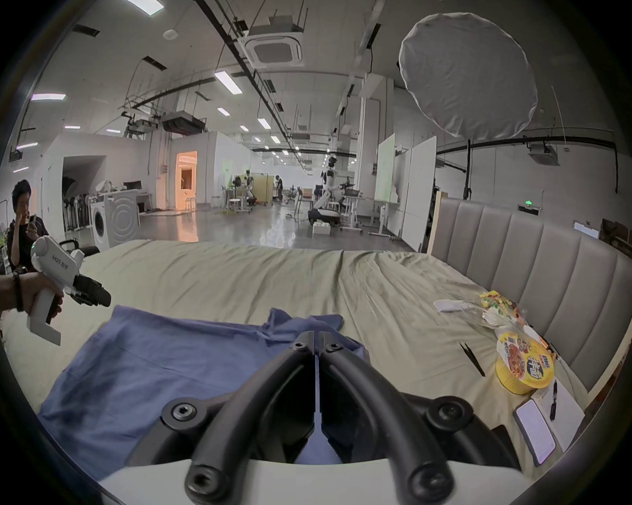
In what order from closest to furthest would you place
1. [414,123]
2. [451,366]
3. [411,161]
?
1. [451,366]
2. [411,161]
3. [414,123]

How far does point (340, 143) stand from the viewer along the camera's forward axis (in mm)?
6587

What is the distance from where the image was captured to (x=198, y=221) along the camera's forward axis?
4.315 metres

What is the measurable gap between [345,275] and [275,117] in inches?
294.21

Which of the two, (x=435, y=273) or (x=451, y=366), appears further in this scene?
(x=435, y=273)

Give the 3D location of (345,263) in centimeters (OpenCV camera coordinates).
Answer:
(12.7, 4.5, 80.0)

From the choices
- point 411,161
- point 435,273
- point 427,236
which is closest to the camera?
point 435,273

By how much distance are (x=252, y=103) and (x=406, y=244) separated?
700.0cm

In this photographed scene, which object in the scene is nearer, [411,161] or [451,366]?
[451,366]

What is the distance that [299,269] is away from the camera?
0.705m

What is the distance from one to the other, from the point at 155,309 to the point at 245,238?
2.894 meters

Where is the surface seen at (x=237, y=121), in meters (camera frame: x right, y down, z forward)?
(-3.158, -5.228, 6.031)

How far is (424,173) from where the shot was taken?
2385 mm

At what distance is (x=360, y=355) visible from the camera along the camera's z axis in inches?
12.62

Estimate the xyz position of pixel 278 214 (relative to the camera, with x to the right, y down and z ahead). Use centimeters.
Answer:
(-110.9, -113.3, 549.8)

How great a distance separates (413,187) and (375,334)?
10.271 feet

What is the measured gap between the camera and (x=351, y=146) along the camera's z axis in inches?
263.25

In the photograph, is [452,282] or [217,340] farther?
[452,282]

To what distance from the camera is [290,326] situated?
379 millimetres

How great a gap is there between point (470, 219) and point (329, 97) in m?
7.216

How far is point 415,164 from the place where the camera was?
8.897 feet

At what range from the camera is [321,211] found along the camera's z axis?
402.9 centimetres

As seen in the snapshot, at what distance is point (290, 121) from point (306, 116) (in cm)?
67.4
